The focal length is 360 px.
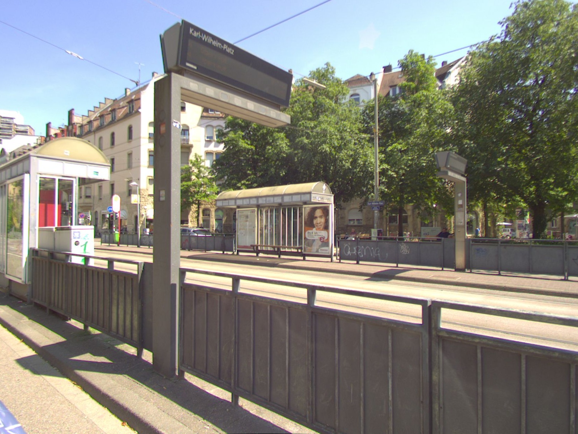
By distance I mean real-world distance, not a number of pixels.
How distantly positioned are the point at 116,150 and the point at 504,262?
4802cm

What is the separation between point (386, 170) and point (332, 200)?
12.0 metres

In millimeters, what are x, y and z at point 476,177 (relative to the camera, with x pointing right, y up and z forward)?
(8574, 1784, 17054)

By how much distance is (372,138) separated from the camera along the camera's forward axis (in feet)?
88.4

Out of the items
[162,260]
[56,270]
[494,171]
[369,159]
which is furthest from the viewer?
[369,159]

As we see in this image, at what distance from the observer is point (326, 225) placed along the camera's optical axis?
1361cm

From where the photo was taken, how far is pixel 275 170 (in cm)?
2669

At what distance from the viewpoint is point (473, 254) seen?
34.5ft

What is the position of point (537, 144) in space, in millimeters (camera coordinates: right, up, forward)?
(11241, 3205, 16971)

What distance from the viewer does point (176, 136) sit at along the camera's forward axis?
3.14 metres

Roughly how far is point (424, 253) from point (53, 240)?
32.4 feet

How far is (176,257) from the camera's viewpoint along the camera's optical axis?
16.7 metres

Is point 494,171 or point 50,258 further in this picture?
point 494,171

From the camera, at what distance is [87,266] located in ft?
14.5

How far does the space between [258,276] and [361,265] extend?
148 inches

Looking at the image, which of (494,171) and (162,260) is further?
(494,171)

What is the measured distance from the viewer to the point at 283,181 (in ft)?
87.6

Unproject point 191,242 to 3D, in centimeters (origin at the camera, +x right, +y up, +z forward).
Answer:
(-521, -129, 1900)

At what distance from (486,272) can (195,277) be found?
27.6 ft

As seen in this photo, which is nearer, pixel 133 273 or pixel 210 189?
pixel 133 273

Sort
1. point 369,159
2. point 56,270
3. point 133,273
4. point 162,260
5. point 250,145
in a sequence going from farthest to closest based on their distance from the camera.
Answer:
1. point 250,145
2. point 369,159
3. point 162,260
4. point 133,273
5. point 56,270

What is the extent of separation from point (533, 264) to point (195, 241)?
14.5 m

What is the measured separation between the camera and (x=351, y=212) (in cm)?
4405
